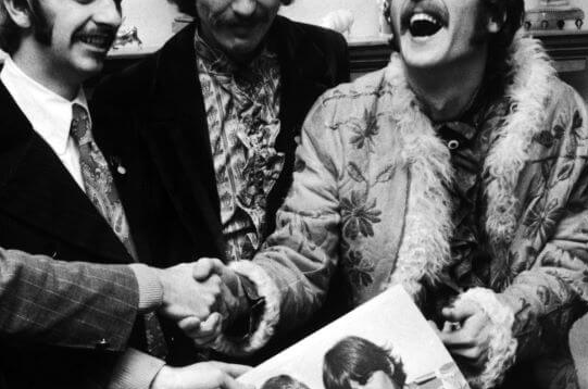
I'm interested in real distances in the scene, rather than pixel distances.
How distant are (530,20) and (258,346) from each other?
101 centimetres

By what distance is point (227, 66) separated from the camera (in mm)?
1545

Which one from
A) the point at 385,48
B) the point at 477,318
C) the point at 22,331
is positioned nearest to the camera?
the point at 22,331

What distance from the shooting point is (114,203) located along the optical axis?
1422 millimetres

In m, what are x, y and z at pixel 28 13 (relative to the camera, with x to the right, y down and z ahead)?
(-0.38, -0.26, 1.34)

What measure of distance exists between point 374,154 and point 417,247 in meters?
0.15

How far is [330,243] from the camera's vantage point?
1.44 meters

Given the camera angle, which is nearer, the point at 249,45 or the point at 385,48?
the point at 249,45

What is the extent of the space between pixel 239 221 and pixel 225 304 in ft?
0.81

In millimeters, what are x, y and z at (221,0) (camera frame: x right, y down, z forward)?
(-113, -296, 1479)

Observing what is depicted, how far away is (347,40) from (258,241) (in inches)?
18.5

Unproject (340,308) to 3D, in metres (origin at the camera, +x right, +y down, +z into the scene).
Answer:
(0.07, 0.18, 1.54)

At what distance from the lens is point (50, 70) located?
1.35m

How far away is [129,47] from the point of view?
170 cm

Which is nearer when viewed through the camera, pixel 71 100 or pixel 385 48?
pixel 71 100

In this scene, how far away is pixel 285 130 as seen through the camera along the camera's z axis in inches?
60.9

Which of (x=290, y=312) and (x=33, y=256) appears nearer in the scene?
(x=33, y=256)

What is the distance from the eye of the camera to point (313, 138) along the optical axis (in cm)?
145

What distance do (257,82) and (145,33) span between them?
0.34 m

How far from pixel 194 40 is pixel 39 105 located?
0.31 m

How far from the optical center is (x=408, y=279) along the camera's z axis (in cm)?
138

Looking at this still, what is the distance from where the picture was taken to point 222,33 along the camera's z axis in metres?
1.51

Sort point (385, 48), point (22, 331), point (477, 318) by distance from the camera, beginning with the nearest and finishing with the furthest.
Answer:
point (22, 331), point (477, 318), point (385, 48)
